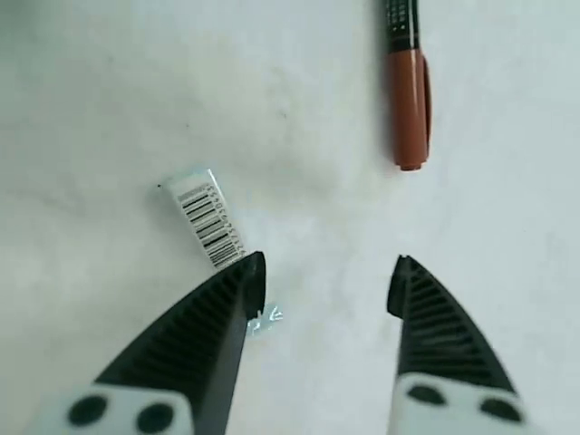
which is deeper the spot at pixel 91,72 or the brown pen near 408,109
The brown pen near 408,109.

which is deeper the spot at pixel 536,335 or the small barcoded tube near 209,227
The spot at pixel 536,335.

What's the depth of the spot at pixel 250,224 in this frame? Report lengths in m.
Around 0.163 meters.

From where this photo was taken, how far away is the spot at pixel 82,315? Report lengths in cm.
Around 15.3 centimeters.

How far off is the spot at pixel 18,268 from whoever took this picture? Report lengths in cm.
Around 14.6 centimeters.

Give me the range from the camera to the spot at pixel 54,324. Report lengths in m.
Around 0.151 meters.

